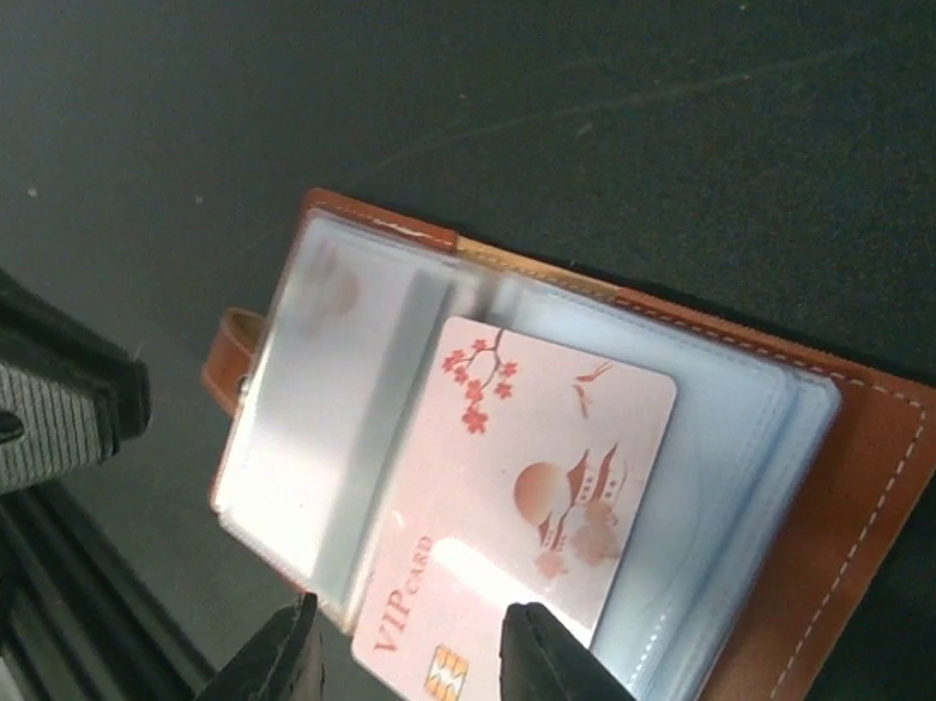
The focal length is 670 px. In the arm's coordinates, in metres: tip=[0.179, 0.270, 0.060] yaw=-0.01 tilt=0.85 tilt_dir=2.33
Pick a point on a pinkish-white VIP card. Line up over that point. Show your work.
Pinkish-white VIP card: pixel (510, 501)
Going straight down, the gripper lands at: (552, 597)
Error right in the image ≈ -0.008 m
Error up in the image ≈ 0.018 m
Image right, in the arm's axes = (cos(yaw), sin(yaw)) = (cos(-0.01), sin(-0.01)) = (1.000, -0.010)
Image up, in the arm's axes = (-sin(yaw), cos(yaw)) = (0.010, 1.000)
Move = error right · image right + error up · image up = -0.008 · (1.000, -0.010) + 0.018 · (0.010, 1.000) = (-0.008, 0.018) m
Target = tip + move = (0.179, 0.270) + (-0.008, 0.018) = (0.171, 0.288) m
Length of the move = √((-0.008)² + 0.018²) = 0.01970 m
Lined up to begin with (within 0.02 m)? 0.01970 < 0.02, so yes
